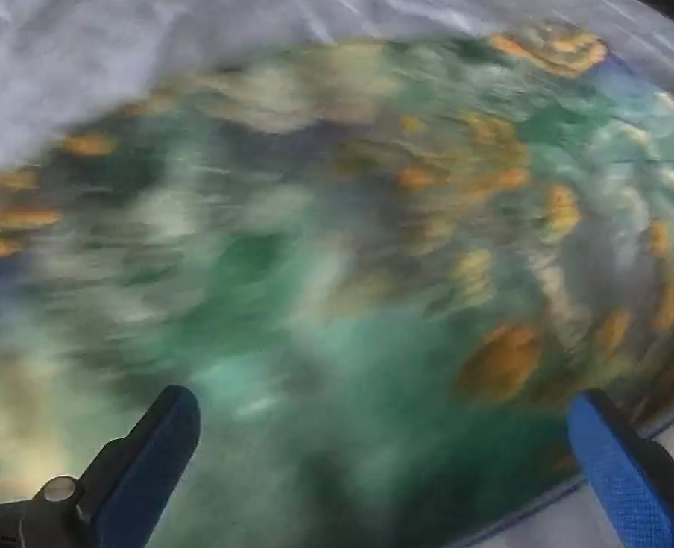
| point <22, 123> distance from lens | 42 cm |
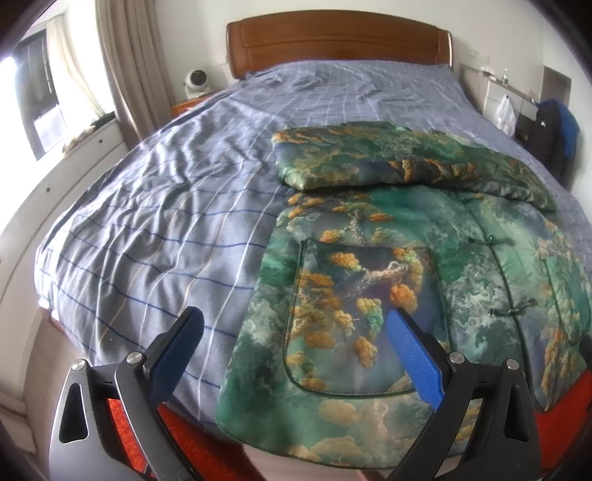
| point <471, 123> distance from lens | 63 cm |
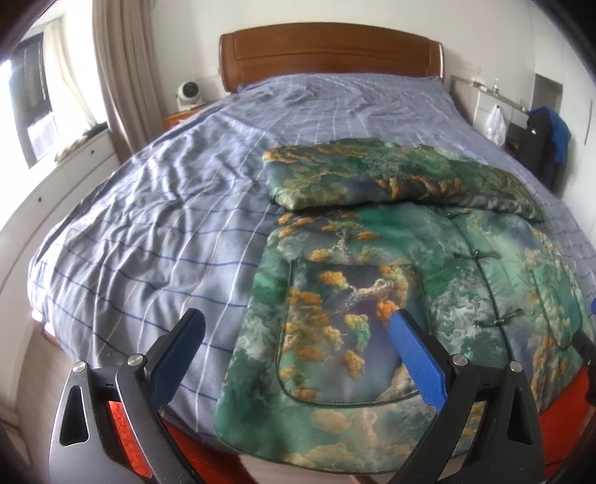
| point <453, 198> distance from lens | 32 cm |
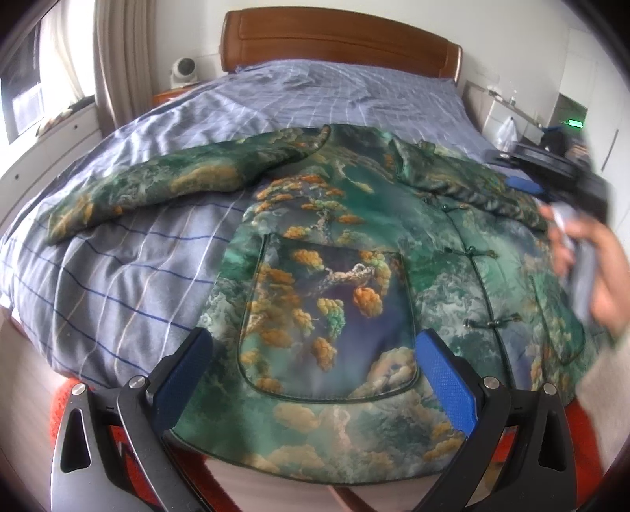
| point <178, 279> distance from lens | 22 cm |
